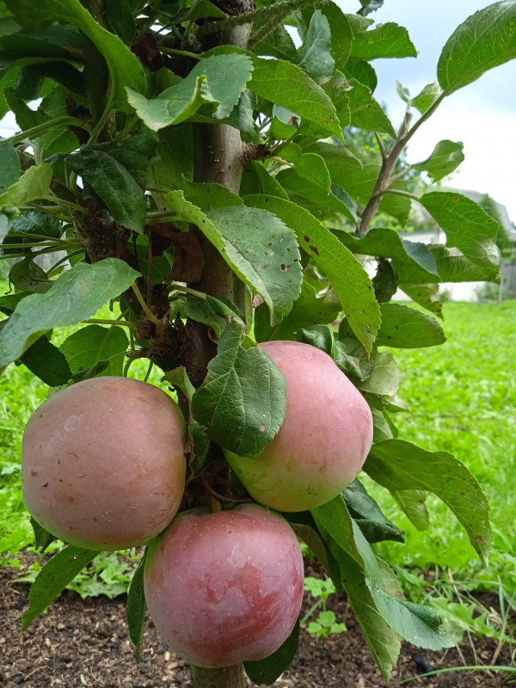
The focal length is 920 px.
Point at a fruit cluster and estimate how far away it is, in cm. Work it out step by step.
Position in the image: (200, 548)
Edges: (22, 476), (337, 494)
Apparent size = sqrt((337 - 22)^2 + (494 - 476)^2) = 316 px
Actual size: about 15.5 cm
Depth = focal length * actual size / apparent size = 920 * 15.5 / 316 = 45.1 cm
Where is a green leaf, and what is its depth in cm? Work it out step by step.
Position in the image: (330, 265)
Edges: (272, 196), (377, 330)
Apparent size = sqrt((377 - 272)^2 + (330 - 196)^2) = 170 px
Actual size: about 8.8 cm
Depth = focal length * actual size / apparent size = 920 * 8.8 / 170 = 47.6 cm
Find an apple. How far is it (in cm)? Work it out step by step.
Position in the image: (104, 463)
Edges: (68, 542), (142, 382)
Apparent size = sqrt((142 - 68)^2 + (542 - 382)^2) = 176 px
Actual size: about 8.4 cm
Depth = focal length * actual size / apparent size = 920 * 8.4 / 176 = 43.9 cm
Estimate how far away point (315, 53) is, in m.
0.508
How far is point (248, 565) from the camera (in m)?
0.451
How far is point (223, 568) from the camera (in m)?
0.448
